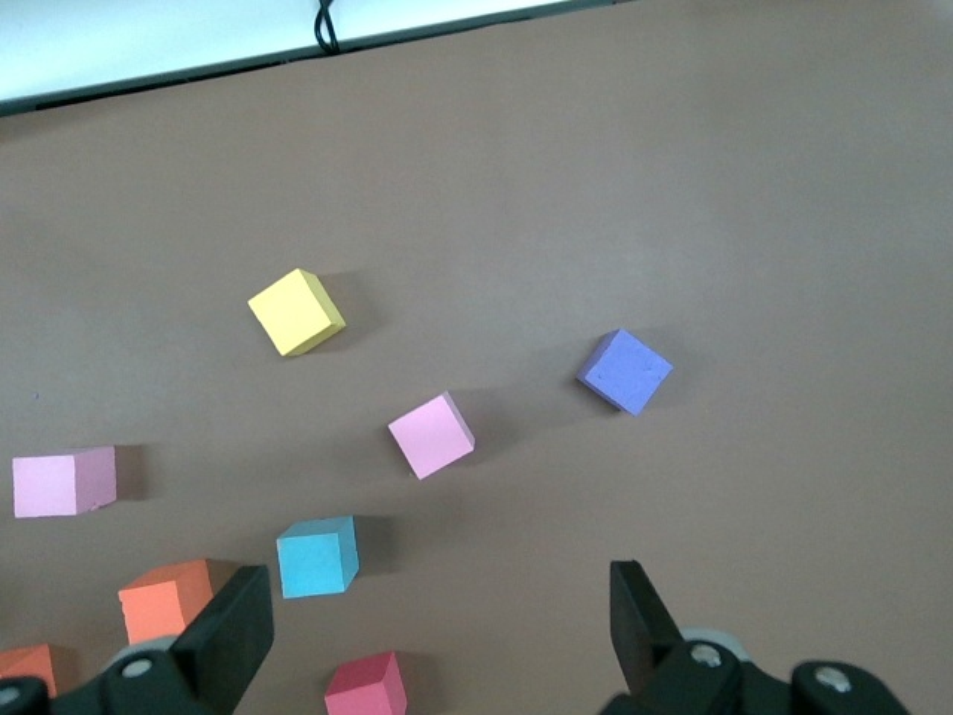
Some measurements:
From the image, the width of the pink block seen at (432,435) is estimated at 6 centimeters.
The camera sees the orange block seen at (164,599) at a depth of 55 centimeters.
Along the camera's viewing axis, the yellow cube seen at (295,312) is 55 centimeters out.
